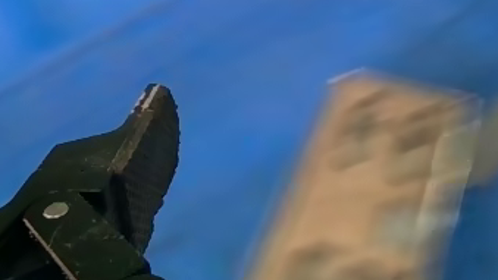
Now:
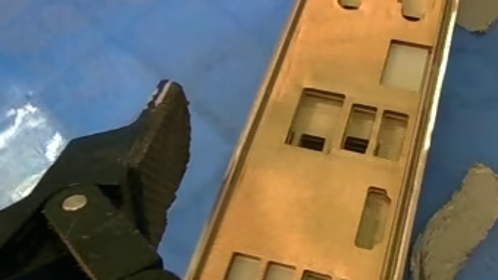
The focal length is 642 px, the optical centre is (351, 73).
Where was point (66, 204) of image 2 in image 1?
on the gripper
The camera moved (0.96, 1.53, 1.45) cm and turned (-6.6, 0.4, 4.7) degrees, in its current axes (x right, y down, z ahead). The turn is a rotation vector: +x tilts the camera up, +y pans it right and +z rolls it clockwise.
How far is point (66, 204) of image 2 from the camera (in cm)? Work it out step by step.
In image 1: it moves with the camera, so can't triangulate
Depth ≈ 10.8 cm
